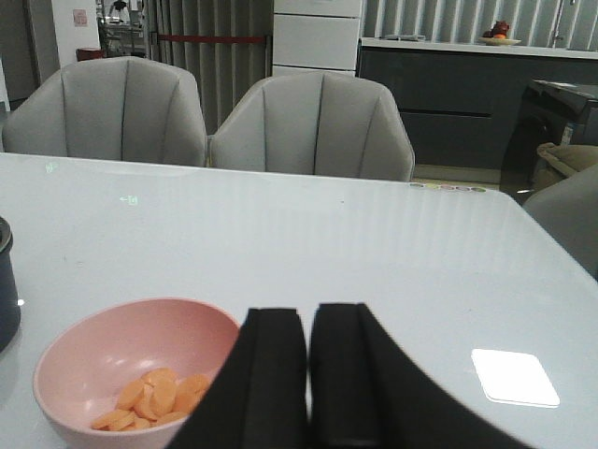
**Question:** Tell me the distance from the camera to the spot at (292, 360).
**Answer:** 9.1 cm

**Question:** What distance is there between the spot at (89, 245) and the spot at (325, 419)?
**Answer:** 56.4 cm

**Question:** which is nearer, the spot at (179, 313) or the spot at (118, 86)
**Answer:** the spot at (179, 313)

**Question:** Hey, which is nearer the camera, the spot at (379, 269) or the spot at (325, 419)?
**Answer:** the spot at (325, 419)

**Question:** Tell me the distance from the viewpoint to the spot at (89, 245).
**Answer:** 57.5 cm

**Question:** how far away is the spot at (182, 191) from the camera in this shot
**Answer:** 76.3 cm

